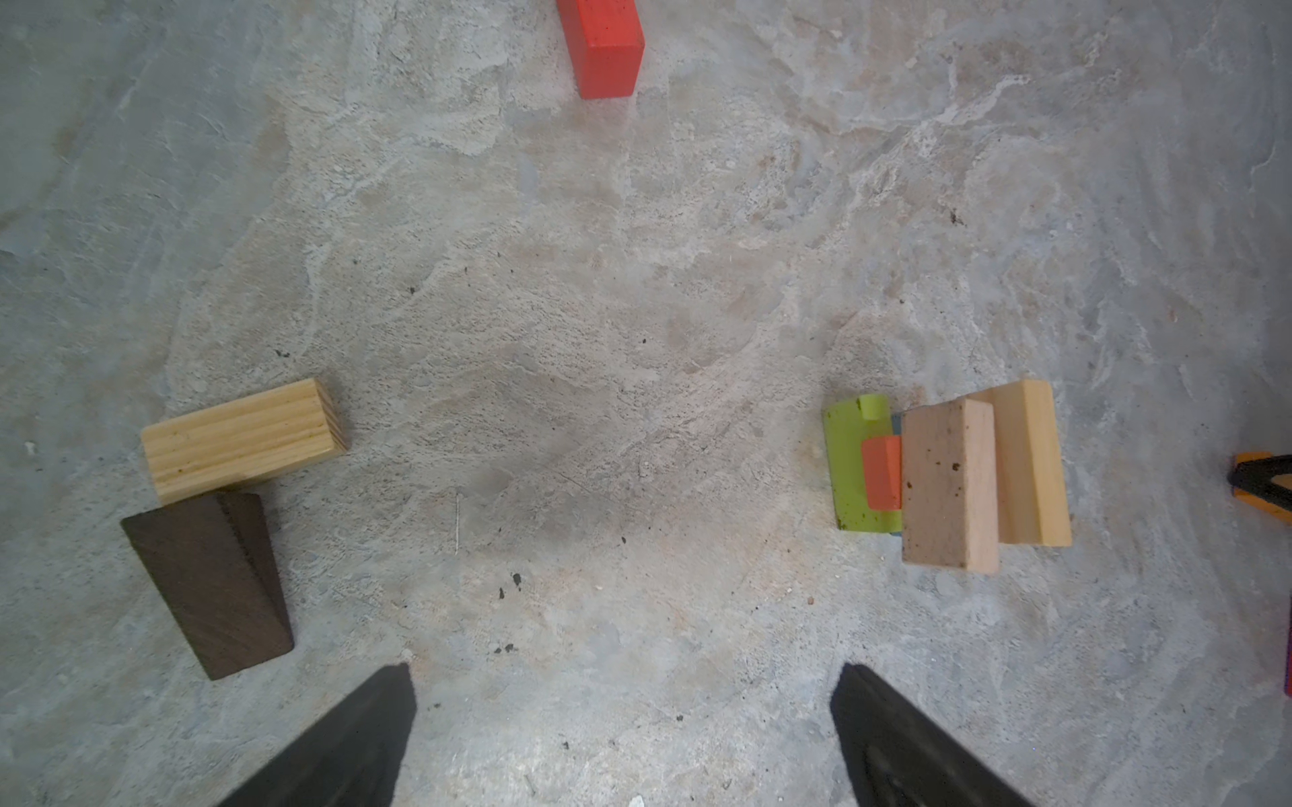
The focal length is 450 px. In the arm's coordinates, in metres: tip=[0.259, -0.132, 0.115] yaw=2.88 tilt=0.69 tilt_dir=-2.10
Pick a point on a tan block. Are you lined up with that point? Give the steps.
Tan block: pixel (241, 441)
Spot straight below the gripper: (568, 603)
Gap right in the picture ≈ -0.126 m
Gap up in the picture ≈ 0.062 m
Picture right, in the arm's axes = (cos(yaw), sin(yaw)) = (cos(2.88), sin(2.88)) = (-0.966, 0.259)
Picture up, in the arm's axes = (-sin(yaw), cos(yaw)) = (-0.259, -0.966)
Move = gap right · picture right + gap up · picture up = -0.126 · (-0.966, 0.259) + 0.062 · (-0.259, -0.966) = (0.106, -0.093) m
Target = tip + move = (0.259, -0.132) + (0.106, -0.093) = (0.365, -0.225) m
Distance to move = √(0.106² + (-0.093)²) = 0.141 m
Lined up (within 0.02 m)? 0.141 ≥ 0.02, so no
